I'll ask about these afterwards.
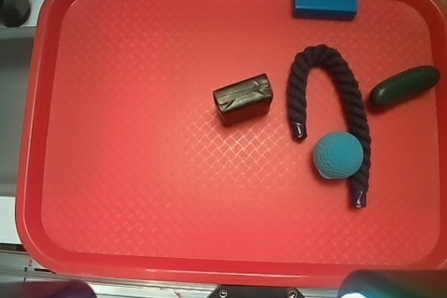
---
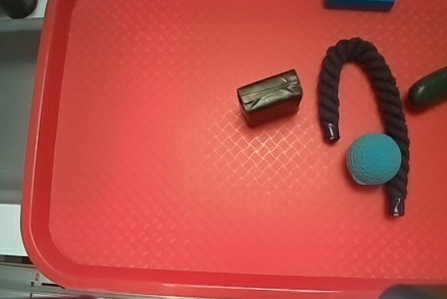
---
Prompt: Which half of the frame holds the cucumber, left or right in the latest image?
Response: right

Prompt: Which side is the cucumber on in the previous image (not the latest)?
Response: right

